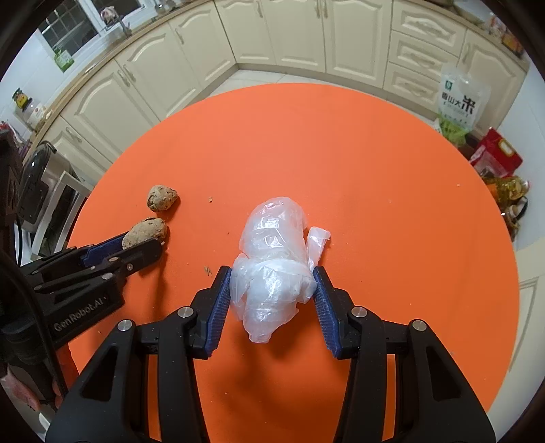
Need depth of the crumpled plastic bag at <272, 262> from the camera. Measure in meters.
0.092m
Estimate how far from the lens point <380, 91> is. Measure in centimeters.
105.8cm
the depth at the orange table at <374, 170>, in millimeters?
156mm
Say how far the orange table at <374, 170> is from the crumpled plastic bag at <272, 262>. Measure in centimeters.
12.2cm
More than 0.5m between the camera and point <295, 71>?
Yes
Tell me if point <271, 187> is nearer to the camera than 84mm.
No
